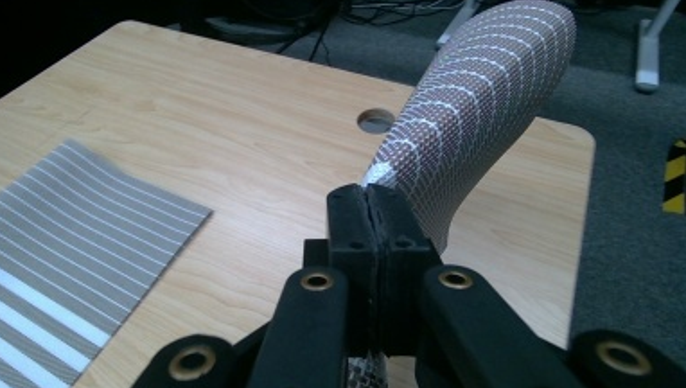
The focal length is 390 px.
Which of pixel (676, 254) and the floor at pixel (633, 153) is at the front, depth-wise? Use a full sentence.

Of the two, pixel (676, 254) and the floor at pixel (633, 153), the one nearest the camera is pixel (676, 254).

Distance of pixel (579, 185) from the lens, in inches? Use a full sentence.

The camera is separated from pixel (579, 185) by 16.9 inches.

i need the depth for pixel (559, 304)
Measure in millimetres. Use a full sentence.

Relative to the camera, pixel (559, 304) sits at a depth of 351 millimetres.

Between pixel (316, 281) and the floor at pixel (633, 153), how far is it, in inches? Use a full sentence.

The direct distance between the floor at pixel (633, 153) and pixel (316, 281) works out to 64.5 inches.

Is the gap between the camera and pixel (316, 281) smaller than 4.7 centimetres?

no

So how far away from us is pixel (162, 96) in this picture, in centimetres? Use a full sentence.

In this image, the depth of pixel (162, 96) is roughly 55.6 centimetres.

